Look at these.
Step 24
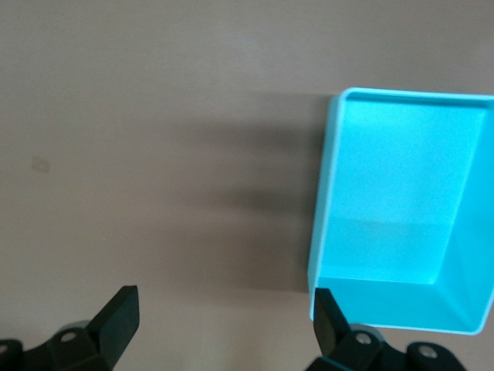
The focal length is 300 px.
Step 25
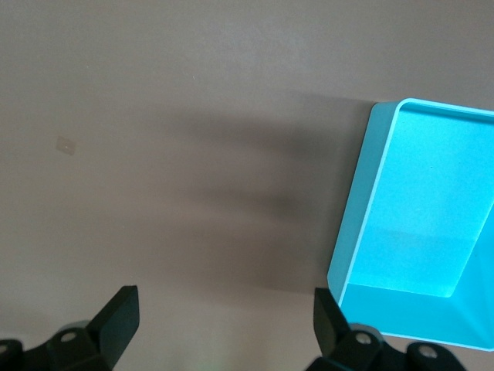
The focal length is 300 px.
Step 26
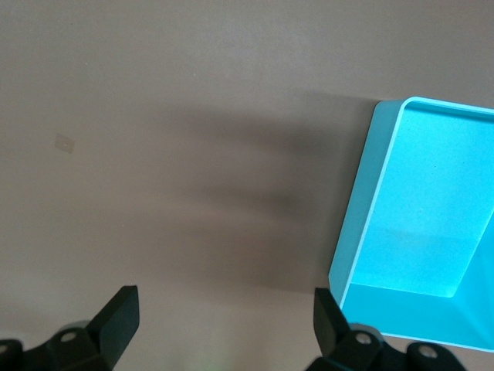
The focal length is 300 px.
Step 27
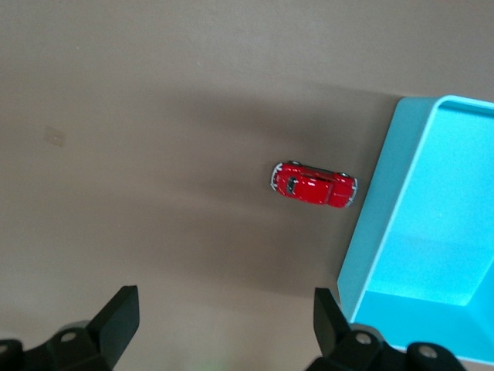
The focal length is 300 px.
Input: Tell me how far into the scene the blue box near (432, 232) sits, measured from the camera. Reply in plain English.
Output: Somewhere near 44.0cm.
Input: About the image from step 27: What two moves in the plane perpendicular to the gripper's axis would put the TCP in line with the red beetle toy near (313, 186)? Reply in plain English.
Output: Approximately 9.5cm right and 3.5cm up.
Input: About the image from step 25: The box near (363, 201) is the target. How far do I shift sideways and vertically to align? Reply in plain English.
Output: You'd go 16.1cm right and 1.5cm up.
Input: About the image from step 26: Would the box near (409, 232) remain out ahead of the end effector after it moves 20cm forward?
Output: yes
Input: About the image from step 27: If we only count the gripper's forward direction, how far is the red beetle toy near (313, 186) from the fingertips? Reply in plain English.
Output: 22.6cm from the fingertips.
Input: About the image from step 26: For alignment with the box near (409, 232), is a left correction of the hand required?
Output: no
